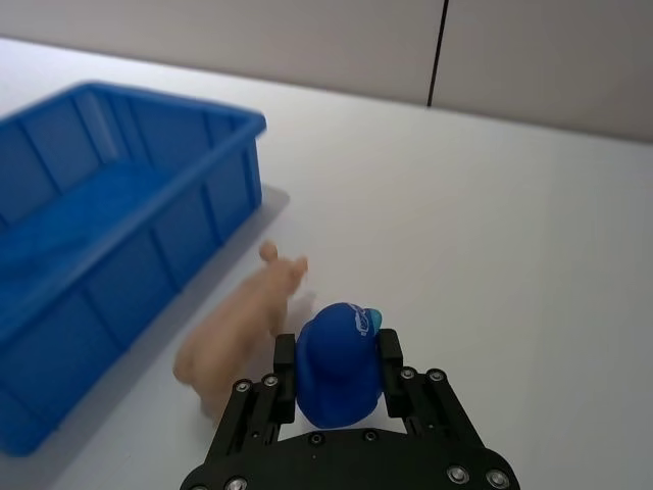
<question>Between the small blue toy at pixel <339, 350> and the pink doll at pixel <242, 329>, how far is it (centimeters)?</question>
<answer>5.0 cm</answer>
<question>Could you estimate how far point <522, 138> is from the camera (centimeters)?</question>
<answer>40.2 cm</answer>
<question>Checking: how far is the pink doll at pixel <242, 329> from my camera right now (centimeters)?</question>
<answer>18.2 cm</answer>
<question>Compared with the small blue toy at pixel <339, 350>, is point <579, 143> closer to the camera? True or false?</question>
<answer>False</answer>
